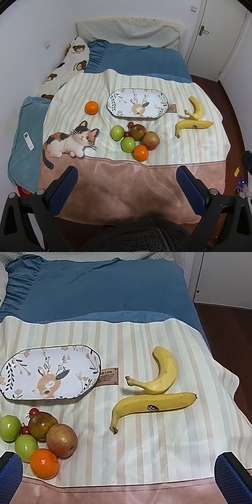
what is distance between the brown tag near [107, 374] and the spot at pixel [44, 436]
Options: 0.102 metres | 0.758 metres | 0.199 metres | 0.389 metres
0.199 metres
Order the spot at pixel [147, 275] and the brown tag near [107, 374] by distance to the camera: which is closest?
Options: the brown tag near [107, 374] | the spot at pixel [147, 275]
the brown tag near [107, 374]
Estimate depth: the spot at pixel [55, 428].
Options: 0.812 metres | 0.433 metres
0.433 metres
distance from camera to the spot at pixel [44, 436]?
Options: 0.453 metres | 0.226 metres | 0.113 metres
0.453 metres
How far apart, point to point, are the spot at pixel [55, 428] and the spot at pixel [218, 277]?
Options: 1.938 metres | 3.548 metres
1.938 metres
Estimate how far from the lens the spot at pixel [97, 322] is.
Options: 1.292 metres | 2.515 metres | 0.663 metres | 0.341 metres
0.663 metres
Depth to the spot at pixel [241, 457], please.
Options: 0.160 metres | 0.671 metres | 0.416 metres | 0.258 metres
0.416 metres
